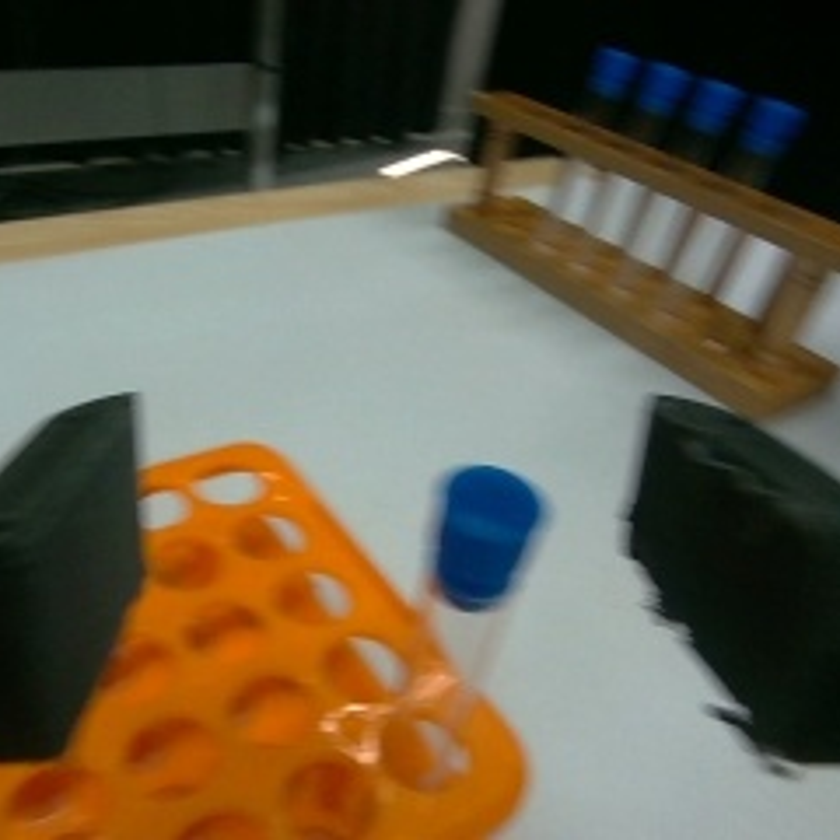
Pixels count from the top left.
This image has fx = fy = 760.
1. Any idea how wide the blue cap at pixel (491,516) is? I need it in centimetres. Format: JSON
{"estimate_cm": 1.3}
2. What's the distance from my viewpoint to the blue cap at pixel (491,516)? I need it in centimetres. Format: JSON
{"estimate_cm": 11.3}
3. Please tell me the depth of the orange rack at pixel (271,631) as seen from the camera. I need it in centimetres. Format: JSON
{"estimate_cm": 17.3}
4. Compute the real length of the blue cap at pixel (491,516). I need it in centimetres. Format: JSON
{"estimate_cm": 2.2}
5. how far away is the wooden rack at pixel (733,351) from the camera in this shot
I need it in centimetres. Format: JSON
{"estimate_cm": 38.2}
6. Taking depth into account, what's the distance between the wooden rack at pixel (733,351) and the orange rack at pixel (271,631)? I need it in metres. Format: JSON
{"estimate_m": 0.315}
